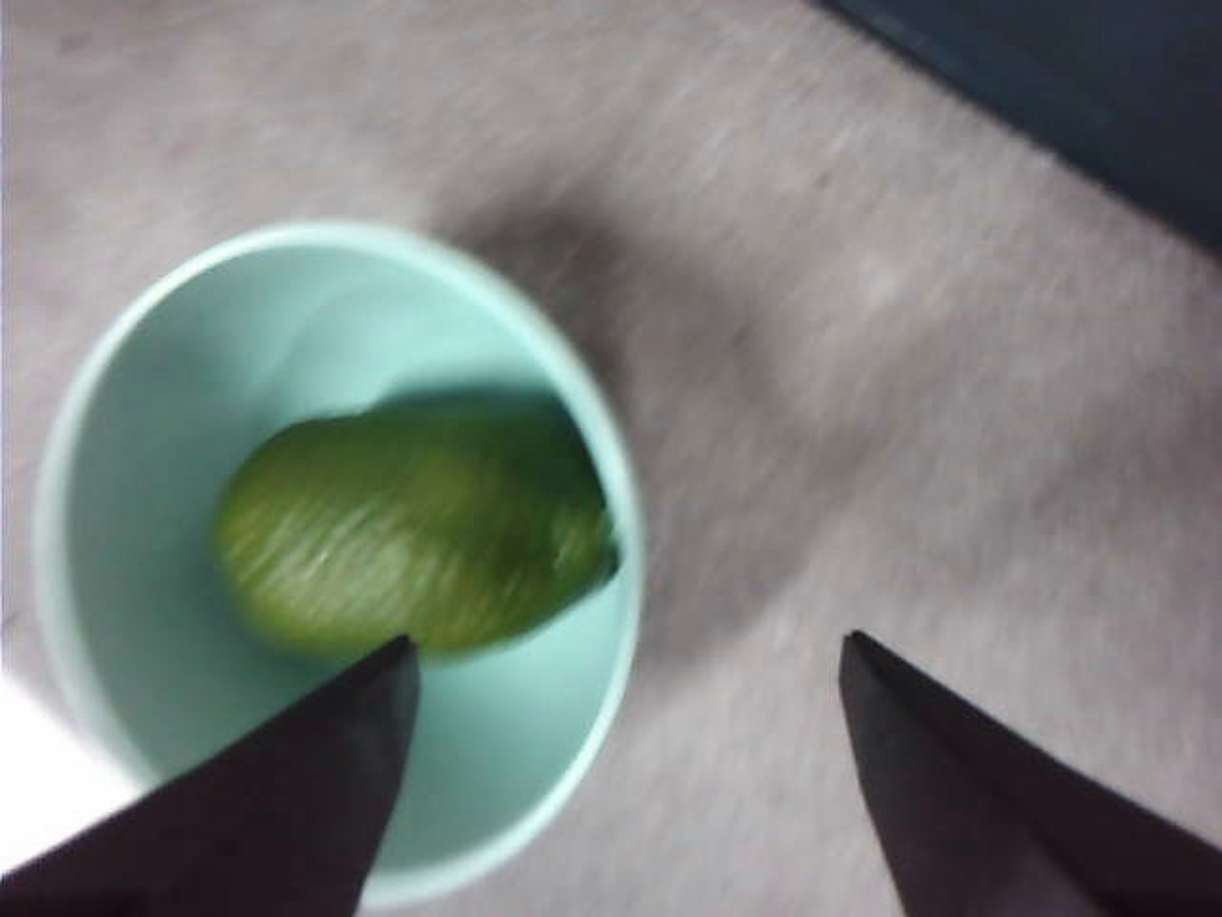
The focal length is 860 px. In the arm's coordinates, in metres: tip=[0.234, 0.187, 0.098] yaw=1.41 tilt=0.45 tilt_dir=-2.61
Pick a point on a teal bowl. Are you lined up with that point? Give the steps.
Teal bowl: at (281, 325)
Spot straight below the gripper: (724, 578)
Offset right in the image ≈ -0.088 m
Offset up in the image ≈ 0.054 m
Image right, in the arm's axes = (cos(yaw), sin(yaw)) = (cos(1.41), sin(1.41)) = (0.160, 0.987)
Image up, in the arm's axes = (-sin(yaw), cos(yaw)) = (-0.987, 0.160)
Move = offset right * image right + offset up * image up = -0.088 * (0.160, 0.987) + 0.054 * (-0.987, 0.160) = (-0.067, -0.078) m
Target = tip + move = (0.234, 0.187) + (-0.067, -0.078) = (0.167, 0.109) m
Length of the move = sqrt((-0.067)^2 + (-0.078)^2) = 0.103 m
Lined up (within 0.02 m)? 0.103 >= 0.02, so no
